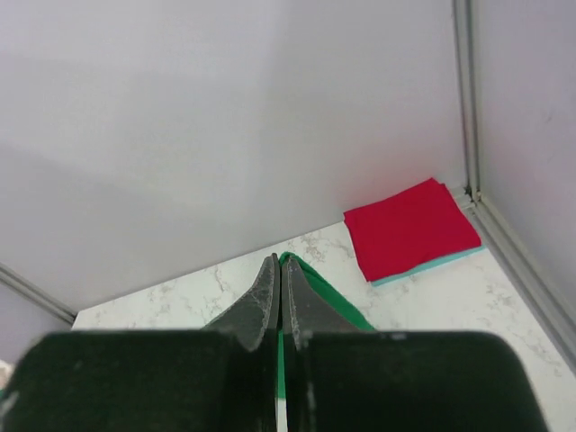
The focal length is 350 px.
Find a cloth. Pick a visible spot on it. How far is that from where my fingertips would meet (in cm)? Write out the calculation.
Where the fingertips would meet: pixel (281, 266), depth ≈ 14.9 cm
Cloth: pixel (417, 227), depth ≈ 74.1 cm
Ahead = object depth - fingertip depth = 74.1 - 14.9 = 59.2 cm
Right of the fingertips ≈ 27.8 cm
Down from the fingertips ≈ 0.1 cm
Distance = √(ahead² + right² + down²) = √(59.2² + 27.8² + 0.1²) = 65.4 cm
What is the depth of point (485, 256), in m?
0.671
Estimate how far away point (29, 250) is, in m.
0.895
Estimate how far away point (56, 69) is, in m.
0.612
